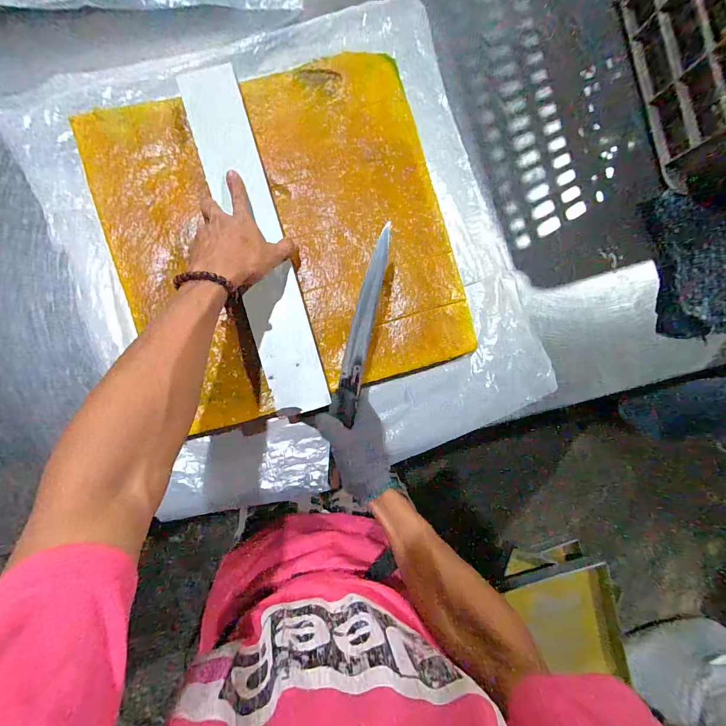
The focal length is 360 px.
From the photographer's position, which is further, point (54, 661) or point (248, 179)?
point (248, 179)

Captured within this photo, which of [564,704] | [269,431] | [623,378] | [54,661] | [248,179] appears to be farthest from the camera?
[623,378]

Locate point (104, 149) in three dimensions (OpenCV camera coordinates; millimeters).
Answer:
(-323, -268, 448)

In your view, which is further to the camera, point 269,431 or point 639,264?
point 639,264

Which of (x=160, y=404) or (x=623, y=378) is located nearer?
(x=160, y=404)

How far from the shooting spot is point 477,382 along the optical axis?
0.531 meters

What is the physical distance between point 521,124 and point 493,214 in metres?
0.143

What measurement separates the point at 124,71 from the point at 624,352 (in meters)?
0.811

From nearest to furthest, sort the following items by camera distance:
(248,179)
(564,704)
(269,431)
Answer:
(564,704) → (248,179) → (269,431)

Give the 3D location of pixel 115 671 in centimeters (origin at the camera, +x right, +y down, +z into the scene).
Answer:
(-13.0, 16.1, 18.8)

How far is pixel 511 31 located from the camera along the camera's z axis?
51.5 cm

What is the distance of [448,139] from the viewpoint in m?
0.526

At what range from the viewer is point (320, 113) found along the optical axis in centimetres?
47.8

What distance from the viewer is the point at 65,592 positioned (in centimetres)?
18.5

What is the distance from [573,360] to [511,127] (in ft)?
1.200

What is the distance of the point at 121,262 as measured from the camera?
1.485ft

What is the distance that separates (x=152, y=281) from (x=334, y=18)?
0.442 metres

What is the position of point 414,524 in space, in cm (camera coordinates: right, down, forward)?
(5.8, 18.1, 40.2)

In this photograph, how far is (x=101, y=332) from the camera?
48.2cm

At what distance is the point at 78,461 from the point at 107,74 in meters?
0.517

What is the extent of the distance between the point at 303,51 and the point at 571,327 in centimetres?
56.2

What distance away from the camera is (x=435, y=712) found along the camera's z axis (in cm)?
23.6

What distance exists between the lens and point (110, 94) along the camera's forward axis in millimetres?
473
